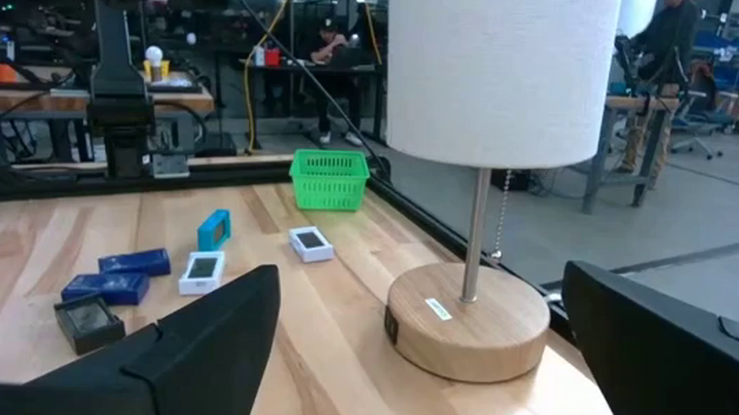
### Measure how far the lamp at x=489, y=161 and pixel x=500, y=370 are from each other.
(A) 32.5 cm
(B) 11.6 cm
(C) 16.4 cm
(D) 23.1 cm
(C) 16.4 cm

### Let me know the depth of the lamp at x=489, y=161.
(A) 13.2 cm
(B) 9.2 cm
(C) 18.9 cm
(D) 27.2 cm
(D) 27.2 cm

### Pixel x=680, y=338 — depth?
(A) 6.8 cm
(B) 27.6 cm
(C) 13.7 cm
(A) 6.8 cm

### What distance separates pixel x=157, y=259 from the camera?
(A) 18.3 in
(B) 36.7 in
(A) 18.3 in

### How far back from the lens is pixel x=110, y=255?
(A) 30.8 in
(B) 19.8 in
(B) 19.8 in

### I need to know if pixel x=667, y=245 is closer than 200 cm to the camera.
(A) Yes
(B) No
(B) No

